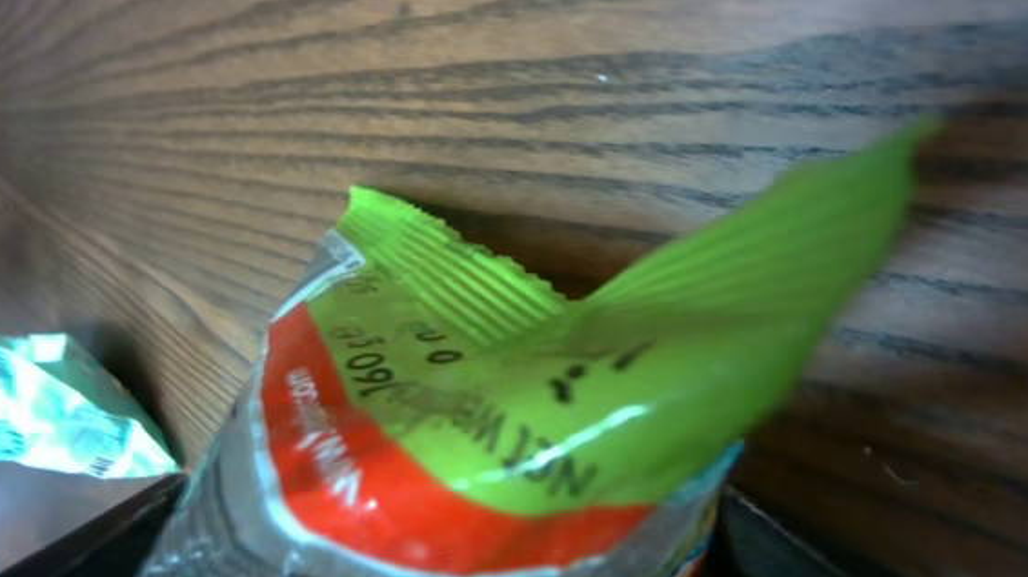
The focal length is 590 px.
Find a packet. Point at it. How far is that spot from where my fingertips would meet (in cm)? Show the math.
Where the fingertips would meet: at (446, 509), depth ≈ 9.5 cm
Packet: at (50, 414), depth ≈ 23.1 cm
Ahead = object depth − fingertip depth = 23.1 − 9.5 = 13.6 cm
Right of the fingertips ≈ -15.7 cm
Down from the fingertips ≈ 1.3 cm
Distance = √(ahead² + right² + down²) = √(13.6² + (-15.7)² + 1.3²) = 20.8 cm
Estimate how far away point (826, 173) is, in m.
0.09
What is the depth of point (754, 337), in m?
0.08
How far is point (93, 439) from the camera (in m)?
0.24
